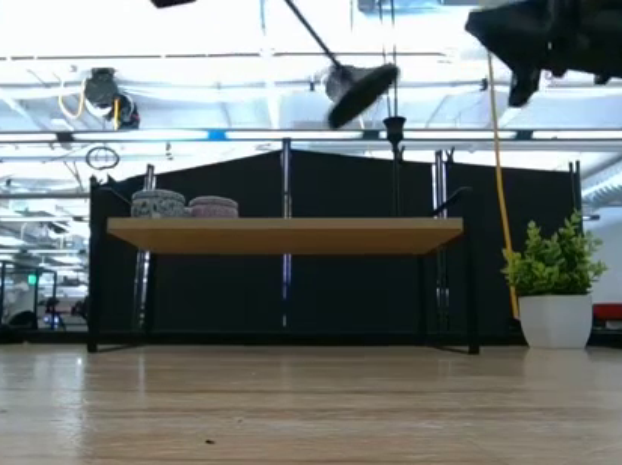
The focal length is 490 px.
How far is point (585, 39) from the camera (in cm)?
44.2
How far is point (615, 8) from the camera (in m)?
0.445
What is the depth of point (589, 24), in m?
0.442
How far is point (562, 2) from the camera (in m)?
0.433
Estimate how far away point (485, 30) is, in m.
0.482
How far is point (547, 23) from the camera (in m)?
0.436
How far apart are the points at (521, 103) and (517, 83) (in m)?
0.028
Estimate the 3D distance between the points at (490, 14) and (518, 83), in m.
0.118
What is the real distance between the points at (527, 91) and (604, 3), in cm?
12.9
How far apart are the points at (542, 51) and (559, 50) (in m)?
0.015
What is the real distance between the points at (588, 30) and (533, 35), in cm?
4.6
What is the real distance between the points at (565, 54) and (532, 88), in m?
0.060
